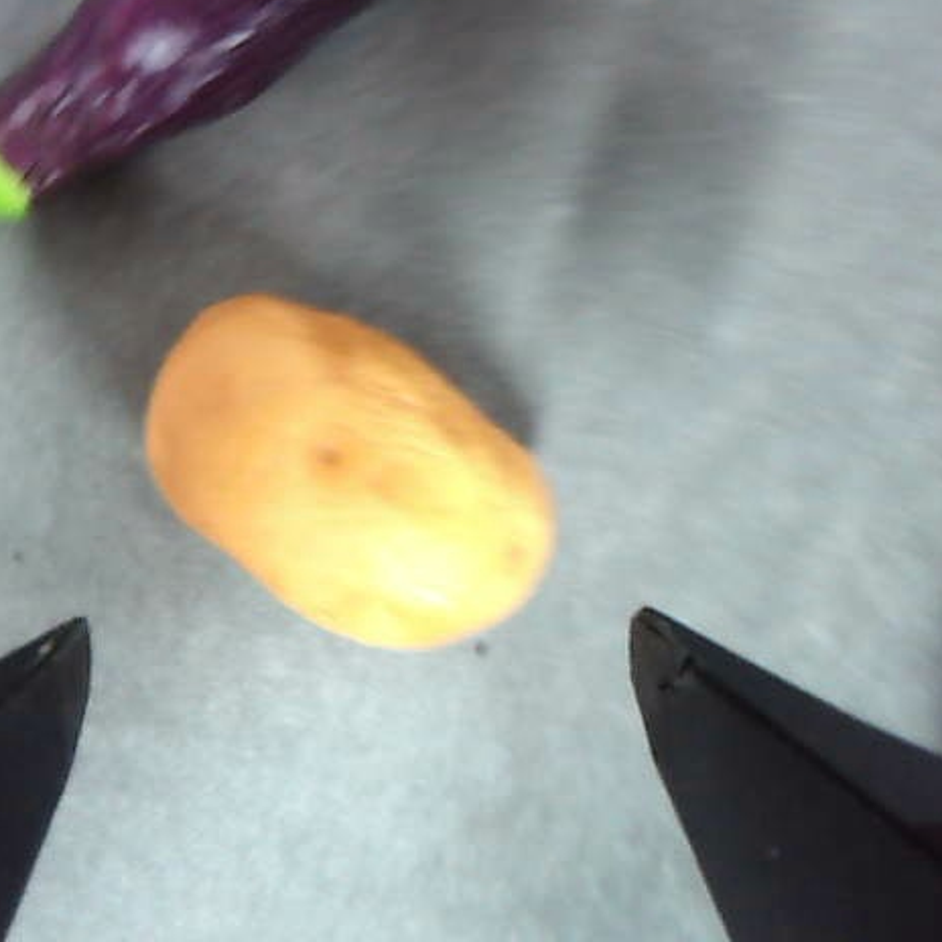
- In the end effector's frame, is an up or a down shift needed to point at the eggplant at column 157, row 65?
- Go up.
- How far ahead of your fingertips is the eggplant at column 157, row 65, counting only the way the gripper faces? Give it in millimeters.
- About 75 mm, forward only.
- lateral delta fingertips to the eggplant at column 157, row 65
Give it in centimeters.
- 3.9 cm to the left, approximately.
